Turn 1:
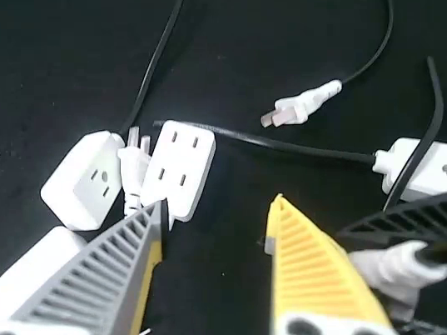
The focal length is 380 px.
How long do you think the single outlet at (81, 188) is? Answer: 5.6 cm
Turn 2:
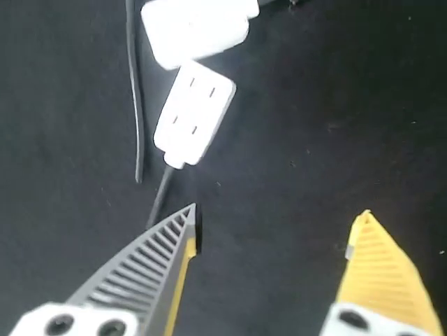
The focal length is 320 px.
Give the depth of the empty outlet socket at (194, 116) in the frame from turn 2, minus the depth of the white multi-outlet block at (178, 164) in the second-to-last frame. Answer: -3.7 cm
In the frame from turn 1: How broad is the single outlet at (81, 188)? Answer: 3.3 cm
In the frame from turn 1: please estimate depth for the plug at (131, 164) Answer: 20.4 cm
